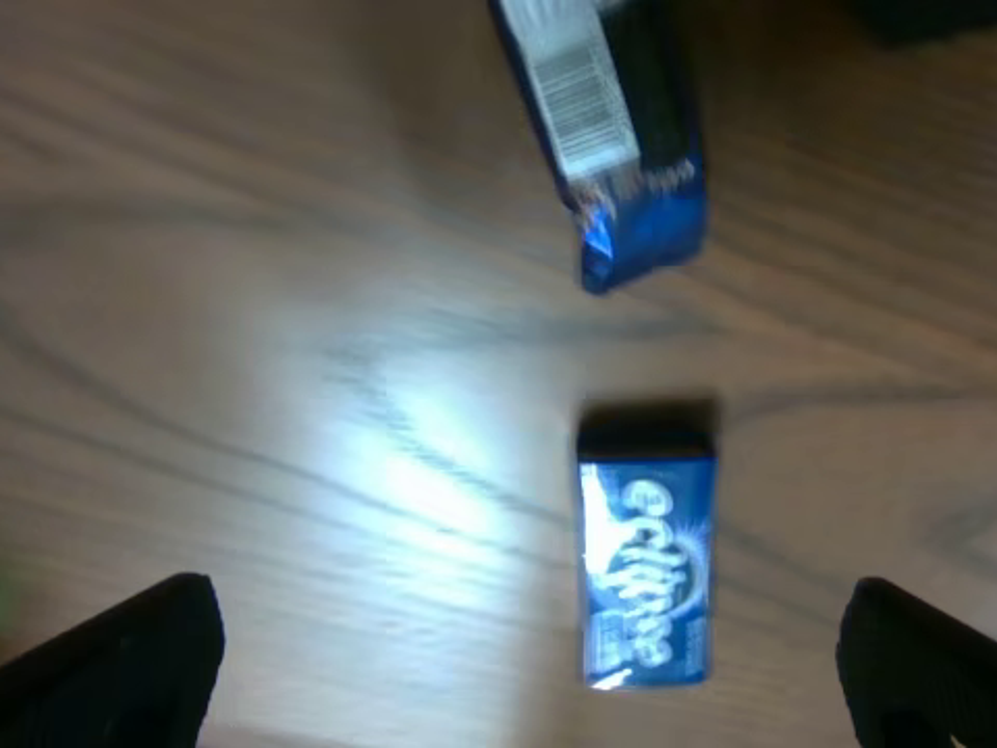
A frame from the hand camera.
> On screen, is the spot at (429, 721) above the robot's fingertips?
no
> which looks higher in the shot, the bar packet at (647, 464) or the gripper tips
the bar packet at (647, 464)
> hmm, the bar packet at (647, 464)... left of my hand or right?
right
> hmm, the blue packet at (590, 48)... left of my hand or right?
right
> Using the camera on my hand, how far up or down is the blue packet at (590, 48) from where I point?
7.2 centimetres up
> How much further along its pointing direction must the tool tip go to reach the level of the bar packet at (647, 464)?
7.9 centimetres
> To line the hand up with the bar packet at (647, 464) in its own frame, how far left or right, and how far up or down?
3.3 centimetres right, then 2.7 centimetres down
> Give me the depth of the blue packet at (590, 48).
13.8 centimetres
